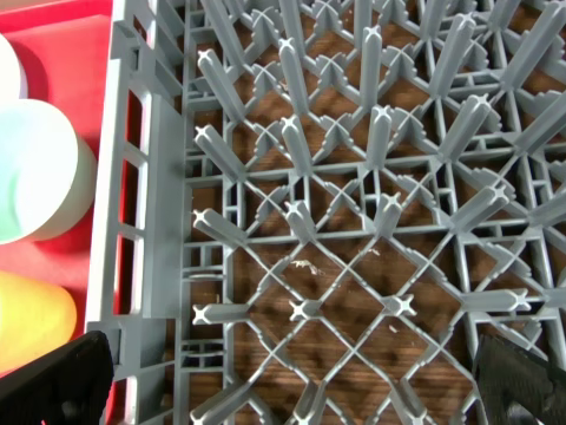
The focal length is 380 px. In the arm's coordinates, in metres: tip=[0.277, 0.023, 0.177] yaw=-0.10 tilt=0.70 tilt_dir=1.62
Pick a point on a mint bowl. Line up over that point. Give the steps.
Mint bowl: pixel (20, 171)
Where the gripper would land: (326, 327)
Gap right in the picture ≈ -0.272 m
Gap up in the picture ≈ 0.127 m
Picture right, in the arm's axes = (cos(yaw), sin(yaw)) = (cos(-0.10), sin(-0.10)) = (0.995, -0.100)
Picture up, in the arm's axes = (-sin(yaw), cos(yaw)) = (0.100, 0.995)
Move = gap right * picture right + gap up * picture up = -0.272 * (0.995, -0.100) + 0.127 * (0.100, 0.995) = (-0.258, 0.154) m
New position = tip + move = (0.277, 0.023) + (-0.258, 0.154) = (0.019, 0.177) m
Length of the move = sqrt((-0.258)^2 + 0.154^2) = 0.300 m
Lined up to begin with (within 0.02 m)? 0.300 >= 0.02, so no
